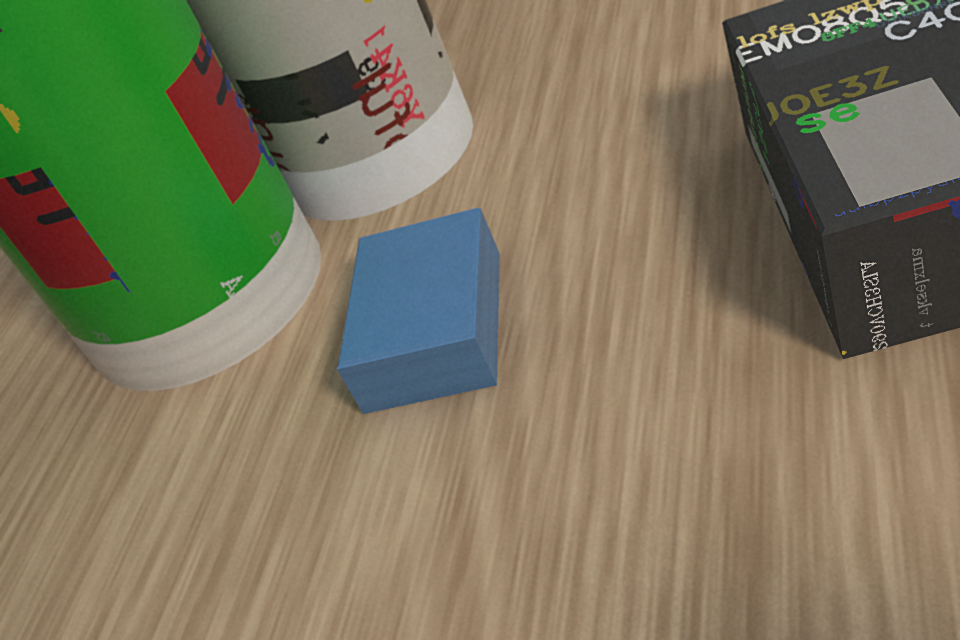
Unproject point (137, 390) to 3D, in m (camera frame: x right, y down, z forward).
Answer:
(-0.076, 0.016, 0.254)

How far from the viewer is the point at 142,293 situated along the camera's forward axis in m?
0.233

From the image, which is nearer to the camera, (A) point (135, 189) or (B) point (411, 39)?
(A) point (135, 189)

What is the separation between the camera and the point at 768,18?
0.223 m

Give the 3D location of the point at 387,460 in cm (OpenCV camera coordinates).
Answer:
(-1.7, 2.6, 21.3)

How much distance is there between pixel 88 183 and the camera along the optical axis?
215mm

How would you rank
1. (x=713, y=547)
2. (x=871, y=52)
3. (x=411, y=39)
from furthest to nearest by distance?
(x=411, y=39), (x=871, y=52), (x=713, y=547)

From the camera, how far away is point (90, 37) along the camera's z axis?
0.668 ft

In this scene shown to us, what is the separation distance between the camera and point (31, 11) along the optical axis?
7.71 inches

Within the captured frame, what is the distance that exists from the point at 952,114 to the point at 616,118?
0.096m

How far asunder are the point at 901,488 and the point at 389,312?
0.098 metres

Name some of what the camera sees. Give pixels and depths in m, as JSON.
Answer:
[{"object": "block", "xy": [422, 313], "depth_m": 0.217}]

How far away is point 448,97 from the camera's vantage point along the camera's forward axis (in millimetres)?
273

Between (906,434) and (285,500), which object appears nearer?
(906,434)

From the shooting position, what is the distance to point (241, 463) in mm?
226

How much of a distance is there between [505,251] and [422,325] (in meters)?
0.039

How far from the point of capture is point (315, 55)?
24.6 cm

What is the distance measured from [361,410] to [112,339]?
0.060m
